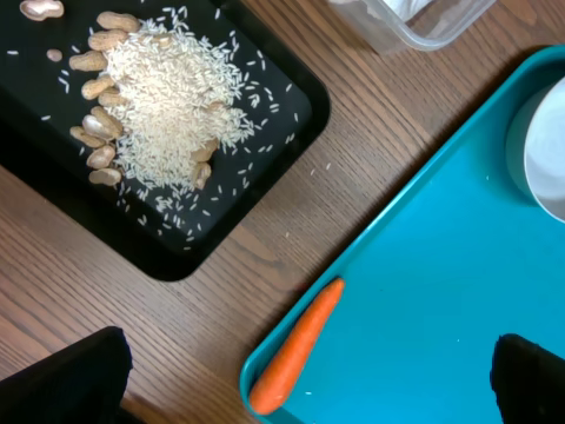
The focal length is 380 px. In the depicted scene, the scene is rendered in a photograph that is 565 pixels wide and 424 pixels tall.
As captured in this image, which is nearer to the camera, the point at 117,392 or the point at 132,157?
the point at 117,392

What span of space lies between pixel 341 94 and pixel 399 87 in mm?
46

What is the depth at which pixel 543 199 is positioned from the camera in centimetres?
30.0

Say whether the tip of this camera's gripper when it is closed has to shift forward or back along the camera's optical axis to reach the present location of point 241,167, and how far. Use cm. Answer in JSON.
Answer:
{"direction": "forward", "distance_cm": 21.3}

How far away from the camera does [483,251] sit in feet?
1.063

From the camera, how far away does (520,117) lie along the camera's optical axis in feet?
0.934

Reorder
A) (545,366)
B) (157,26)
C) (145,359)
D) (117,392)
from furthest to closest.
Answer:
1. (145,359)
2. (157,26)
3. (117,392)
4. (545,366)

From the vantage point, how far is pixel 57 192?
297 millimetres

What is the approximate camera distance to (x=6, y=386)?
0.217ft

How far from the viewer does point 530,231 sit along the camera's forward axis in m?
0.320

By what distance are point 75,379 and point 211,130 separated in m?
0.237

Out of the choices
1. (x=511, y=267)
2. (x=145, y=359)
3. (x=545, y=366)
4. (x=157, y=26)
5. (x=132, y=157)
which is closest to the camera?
(x=545, y=366)

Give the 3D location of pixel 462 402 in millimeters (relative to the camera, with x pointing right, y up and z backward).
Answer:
(176, -187, -360)

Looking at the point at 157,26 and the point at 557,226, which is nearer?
the point at 157,26

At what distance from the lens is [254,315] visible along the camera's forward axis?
341mm

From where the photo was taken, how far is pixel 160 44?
0.280 meters

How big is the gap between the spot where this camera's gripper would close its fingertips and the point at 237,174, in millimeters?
227

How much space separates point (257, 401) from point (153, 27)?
30.5 centimetres

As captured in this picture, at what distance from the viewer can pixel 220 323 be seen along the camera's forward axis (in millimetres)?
343

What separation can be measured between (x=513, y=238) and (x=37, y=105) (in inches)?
15.74

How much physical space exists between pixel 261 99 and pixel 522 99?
0.209 metres

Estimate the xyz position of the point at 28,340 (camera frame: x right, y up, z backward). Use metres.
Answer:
(-0.218, -0.111, -0.344)

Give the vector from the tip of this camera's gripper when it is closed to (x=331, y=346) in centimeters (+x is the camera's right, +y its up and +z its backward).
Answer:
(3.8, -8.9, -25.0)

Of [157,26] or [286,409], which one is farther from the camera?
[286,409]

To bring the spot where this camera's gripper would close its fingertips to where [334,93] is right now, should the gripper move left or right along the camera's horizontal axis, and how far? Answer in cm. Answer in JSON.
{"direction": "right", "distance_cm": 3.5}

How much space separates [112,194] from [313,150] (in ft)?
0.536

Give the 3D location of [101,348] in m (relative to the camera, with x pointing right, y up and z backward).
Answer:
(-0.039, -0.030, -0.086)
